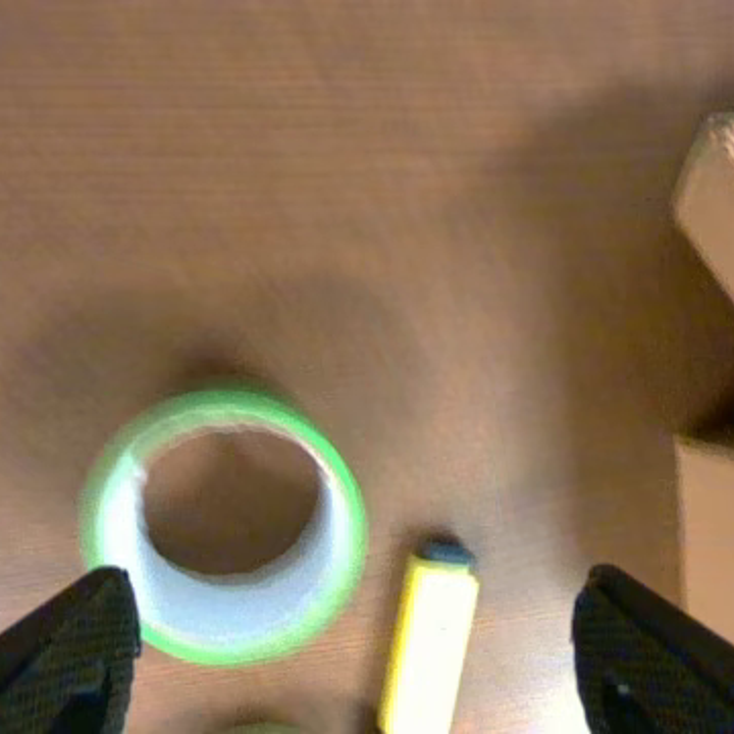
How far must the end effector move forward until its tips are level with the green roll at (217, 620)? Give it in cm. 10.2 cm.
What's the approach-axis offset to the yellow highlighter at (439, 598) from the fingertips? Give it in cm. 13.3 cm.
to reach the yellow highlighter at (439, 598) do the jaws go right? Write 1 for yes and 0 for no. 1
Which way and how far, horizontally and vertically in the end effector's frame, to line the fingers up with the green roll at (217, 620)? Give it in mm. Left: 53 mm, then down: 114 mm.
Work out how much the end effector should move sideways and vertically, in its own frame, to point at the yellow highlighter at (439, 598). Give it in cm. Right: 3.0 cm, then down: 13.3 cm.
